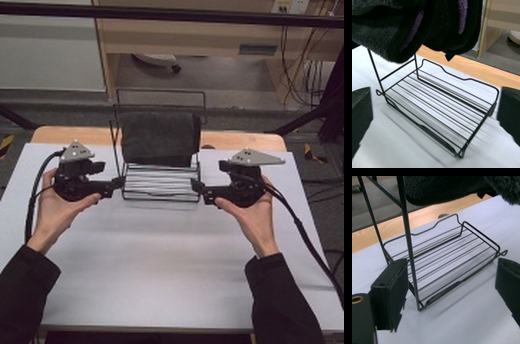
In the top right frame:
| depth order the tray seen at (440, 101) vs the surface at (426, 76) - farther | The surface at (426, 76) |
| the surface at (376, 96) vs the surface at (468, 66) farther | The surface at (468, 66) |
| measured depth of the surface at (366, 154) | 25.3 cm |
| depth to the surface at (358, 127) | 7.3 cm |
| the surface at (359, 159) or the surface at (430, 102) farther away | The surface at (430, 102) |
| the tray seen at (440, 101) distance from the surface at (358, 127) | 27.3 cm |
| the surface at (359, 159) distance from the surface at (366, 154) | 1.2 cm |
| the surface at (468, 66) → the surface at (426, 76) length | 13.6 cm |
